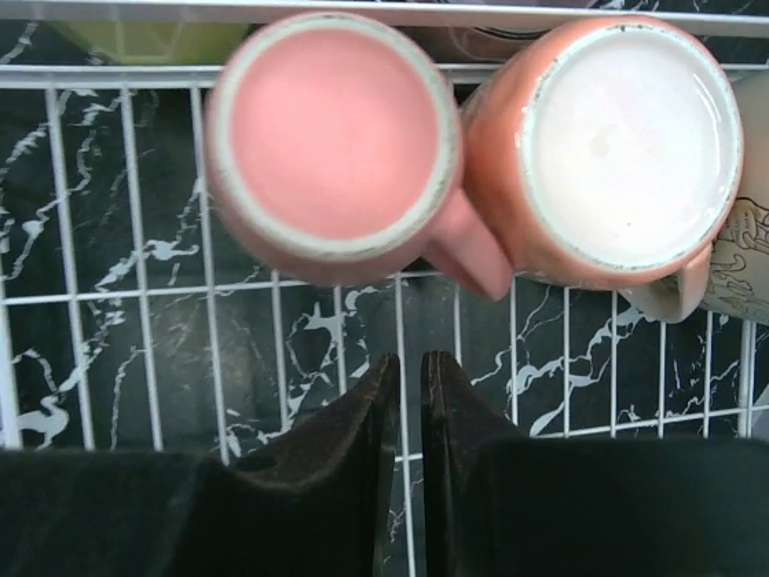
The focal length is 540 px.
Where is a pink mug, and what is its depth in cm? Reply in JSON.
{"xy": [334, 153], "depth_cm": 12.6}
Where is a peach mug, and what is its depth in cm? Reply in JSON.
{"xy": [603, 139], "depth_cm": 15.3}
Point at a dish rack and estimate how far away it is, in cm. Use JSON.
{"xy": [139, 80], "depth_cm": 20.8}
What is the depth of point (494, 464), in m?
0.04
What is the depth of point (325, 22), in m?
0.12
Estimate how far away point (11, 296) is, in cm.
24.6
